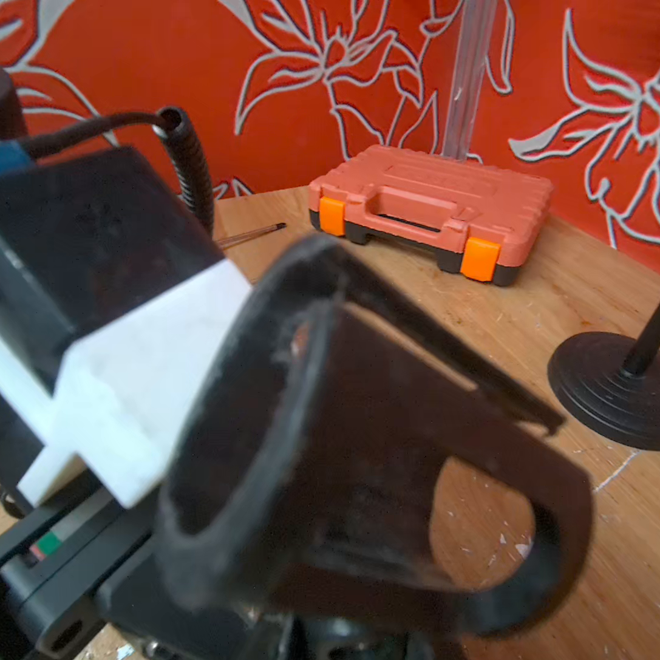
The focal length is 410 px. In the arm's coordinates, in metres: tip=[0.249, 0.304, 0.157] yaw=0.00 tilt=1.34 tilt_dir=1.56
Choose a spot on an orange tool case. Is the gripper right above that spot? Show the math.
Orange tool case: pixel (432, 207)
Going straight down, the gripper lands: below the image
Gap right in the image ~ 0.093 m
Gap up in the image ~ 0.424 m
Image right, in the arm's axes = (cos(yaw), sin(yaw)) = (cos(0.00), sin(0.00)) = (1.000, 0.000)
Image up, in the arm's axes = (-sin(yaw), cos(yaw)) = (0.000, 1.000)
Move = gap right * image right + gap up * image up = 0.093 * (1.000, 0.000) + 0.424 * (0.000, 1.000) = (0.093, 0.424) m
Target = tip + move = (0.249, 0.304) + (0.093, 0.424) = (0.342, 0.728) m
Distance to move = sqrt(0.093**2 + 0.424**2) = 0.434 m
Lined up (within 0.02 m)? 0.434 >= 0.02, so no
